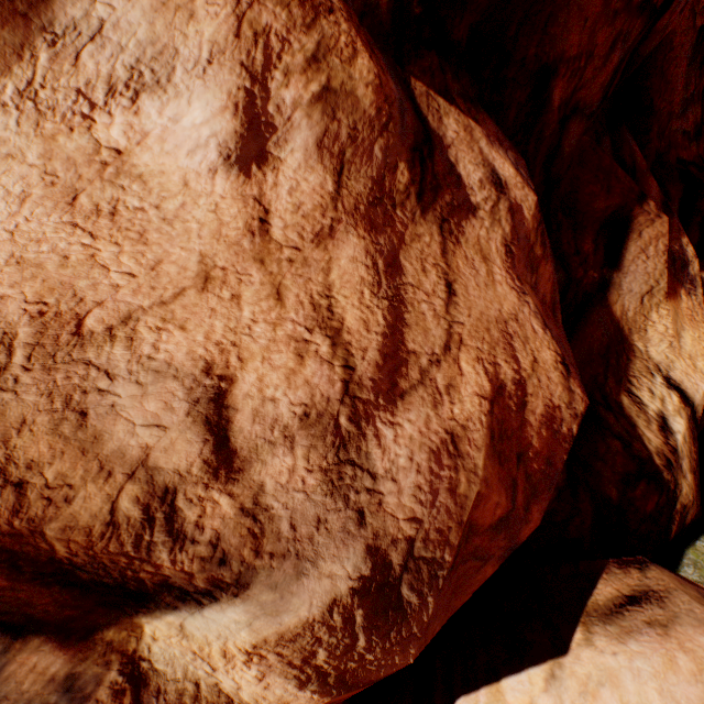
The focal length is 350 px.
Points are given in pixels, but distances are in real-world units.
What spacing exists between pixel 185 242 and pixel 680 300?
287 inches

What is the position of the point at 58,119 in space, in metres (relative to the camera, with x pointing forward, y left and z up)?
(2.00, 1.66, 1.32)

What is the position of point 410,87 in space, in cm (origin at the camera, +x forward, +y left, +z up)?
(307, -51, 231)

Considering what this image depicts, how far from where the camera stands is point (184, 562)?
1.46 metres

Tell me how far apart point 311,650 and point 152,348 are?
1.61 meters

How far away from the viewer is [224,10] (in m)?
2.15

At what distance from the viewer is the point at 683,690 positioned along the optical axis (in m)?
2.24

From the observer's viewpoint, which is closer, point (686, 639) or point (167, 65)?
point (167, 65)

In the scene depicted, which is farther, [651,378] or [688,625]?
[651,378]

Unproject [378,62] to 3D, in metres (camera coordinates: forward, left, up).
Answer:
(2.68, -0.21, 2.21)

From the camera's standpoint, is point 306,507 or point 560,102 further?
point 560,102

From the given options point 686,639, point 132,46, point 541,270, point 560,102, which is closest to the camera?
point 132,46

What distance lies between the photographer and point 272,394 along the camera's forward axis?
1748 millimetres

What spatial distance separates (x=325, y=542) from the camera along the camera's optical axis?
5.42ft

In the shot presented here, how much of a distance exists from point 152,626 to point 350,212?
266 centimetres

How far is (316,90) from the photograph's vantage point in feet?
7.66

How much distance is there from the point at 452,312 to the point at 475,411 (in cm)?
72

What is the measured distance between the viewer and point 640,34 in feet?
16.0

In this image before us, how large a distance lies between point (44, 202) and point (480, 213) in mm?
3042

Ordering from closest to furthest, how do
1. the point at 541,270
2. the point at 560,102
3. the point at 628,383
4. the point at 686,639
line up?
1. the point at 686,639
2. the point at 541,270
3. the point at 560,102
4. the point at 628,383

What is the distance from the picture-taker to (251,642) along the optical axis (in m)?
1.63

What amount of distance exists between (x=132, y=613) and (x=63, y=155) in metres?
2.50

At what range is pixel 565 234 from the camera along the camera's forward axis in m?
4.98
